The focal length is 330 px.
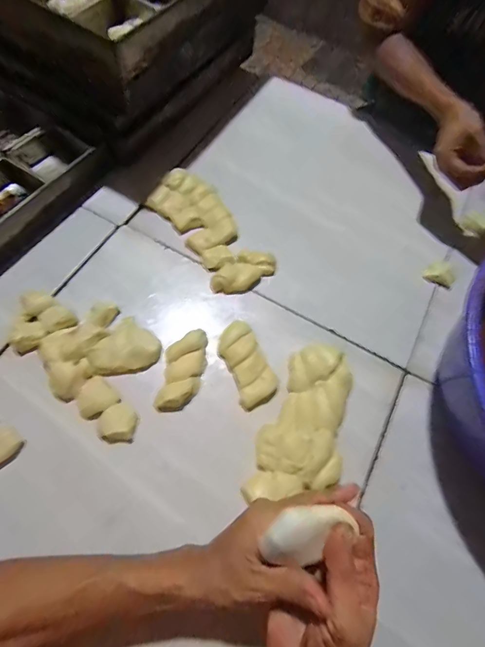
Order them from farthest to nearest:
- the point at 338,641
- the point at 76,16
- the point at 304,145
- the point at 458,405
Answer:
1. the point at 304,145
2. the point at 76,16
3. the point at 458,405
4. the point at 338,641

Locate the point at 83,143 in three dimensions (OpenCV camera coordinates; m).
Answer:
(-0.291, -0.327, 0.606)

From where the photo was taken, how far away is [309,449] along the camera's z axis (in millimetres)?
407

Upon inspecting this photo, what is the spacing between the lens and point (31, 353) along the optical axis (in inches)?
17.74

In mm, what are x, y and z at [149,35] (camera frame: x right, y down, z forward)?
(-125, -386, 446)

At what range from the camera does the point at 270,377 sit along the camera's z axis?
454 millimetres

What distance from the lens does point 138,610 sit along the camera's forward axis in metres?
0.275

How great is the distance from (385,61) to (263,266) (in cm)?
44.0

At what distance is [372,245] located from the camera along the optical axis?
74.7 centimetres

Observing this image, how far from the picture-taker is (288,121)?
0.582 meters

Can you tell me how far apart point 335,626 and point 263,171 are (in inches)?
24.62

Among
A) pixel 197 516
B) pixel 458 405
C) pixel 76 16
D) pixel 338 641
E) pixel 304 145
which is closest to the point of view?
pixel 338 641

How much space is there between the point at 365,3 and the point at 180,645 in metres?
1.030

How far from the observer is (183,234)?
1.819 ft

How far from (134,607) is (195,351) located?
27.0cm

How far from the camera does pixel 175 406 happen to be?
17.00 inches

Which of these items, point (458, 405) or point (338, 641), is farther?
point (458, 405)

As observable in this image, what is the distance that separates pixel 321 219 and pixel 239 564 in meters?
0.633

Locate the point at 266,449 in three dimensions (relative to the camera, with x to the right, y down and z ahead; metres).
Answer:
(0.030, 0.158, 0.415)

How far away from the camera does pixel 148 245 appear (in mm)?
540

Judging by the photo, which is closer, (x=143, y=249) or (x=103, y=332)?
(x=103, y=332)

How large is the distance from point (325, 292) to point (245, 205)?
27.9 cm

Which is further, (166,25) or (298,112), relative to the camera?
(298,112)
